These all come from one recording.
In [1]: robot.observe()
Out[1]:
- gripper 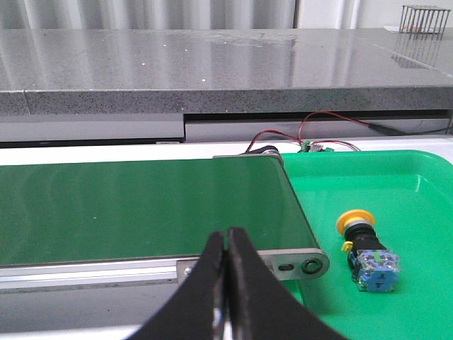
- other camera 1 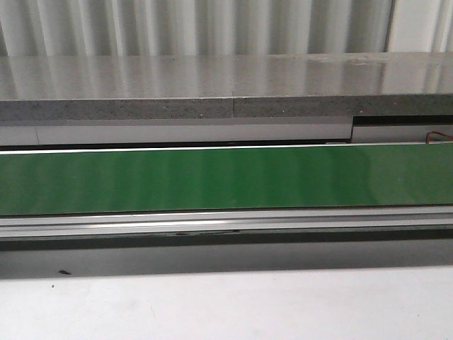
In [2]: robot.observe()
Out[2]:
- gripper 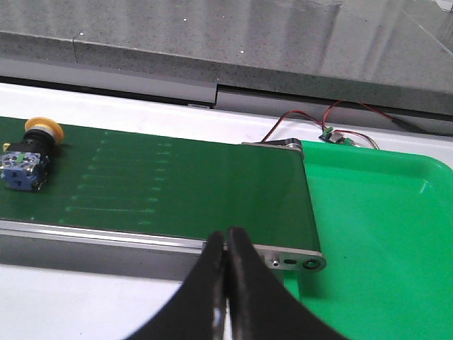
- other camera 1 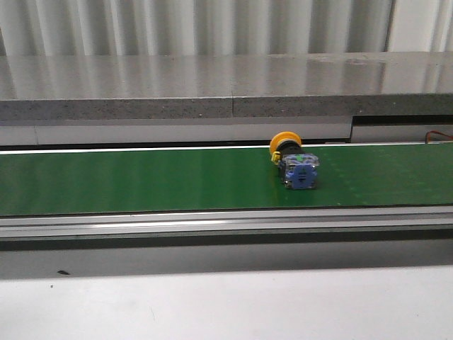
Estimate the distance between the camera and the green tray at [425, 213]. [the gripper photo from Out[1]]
Depth: 39.3cm.
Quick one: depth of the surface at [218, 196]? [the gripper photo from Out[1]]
I'd estimate 32.2cm.
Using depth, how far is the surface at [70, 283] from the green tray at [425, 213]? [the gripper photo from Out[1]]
Just about 36.4cm.
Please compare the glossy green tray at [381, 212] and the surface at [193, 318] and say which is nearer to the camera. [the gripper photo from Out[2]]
Should be the surface at [193, 318].
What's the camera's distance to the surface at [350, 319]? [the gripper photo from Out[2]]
33.2cm or so.
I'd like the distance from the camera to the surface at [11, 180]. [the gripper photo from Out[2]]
Somewhere near 32.3cm.
